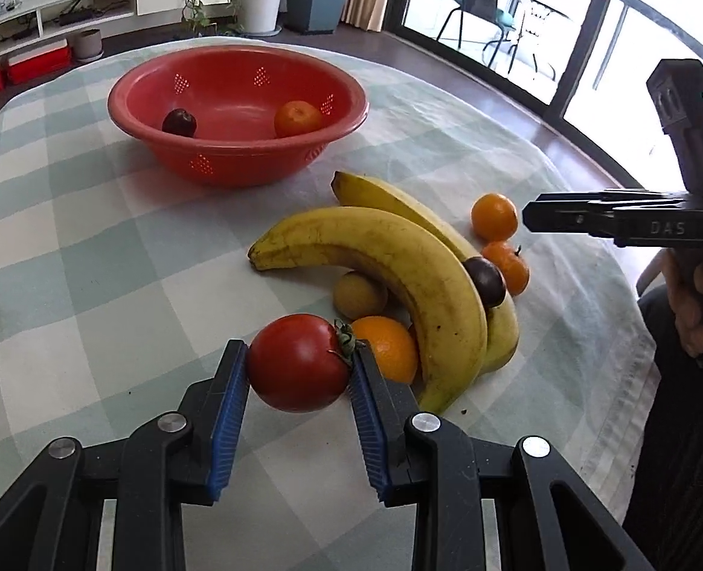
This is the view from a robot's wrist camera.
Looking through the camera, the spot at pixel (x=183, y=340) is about 17.4 centimeters away.
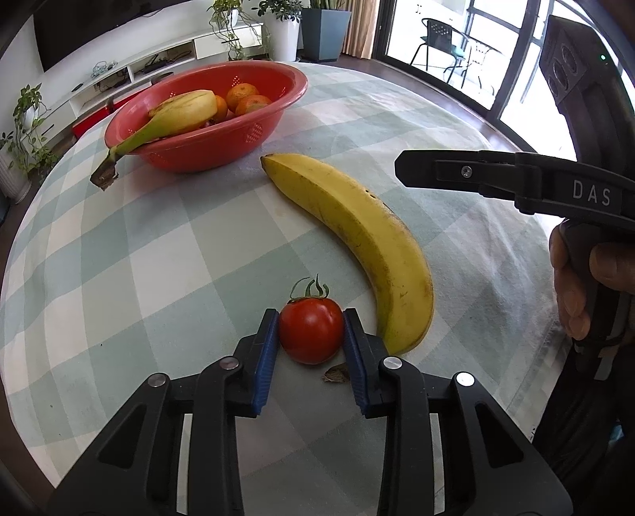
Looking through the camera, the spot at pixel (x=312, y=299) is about 11.3 centimeters away.
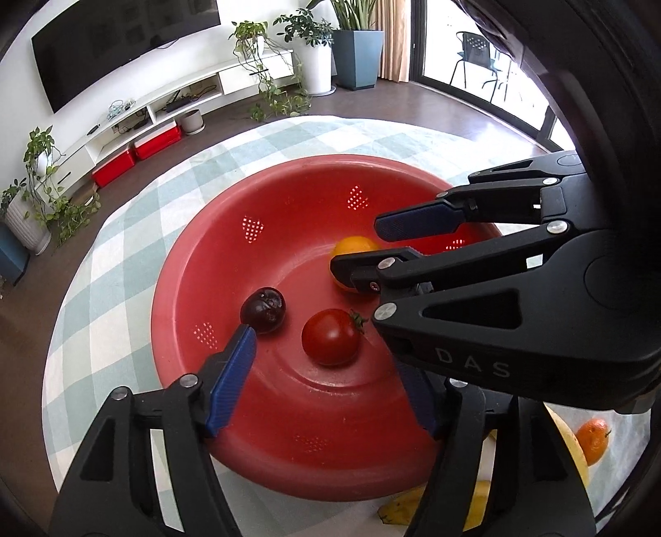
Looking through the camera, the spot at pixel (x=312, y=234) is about 19.0 centimeters away.
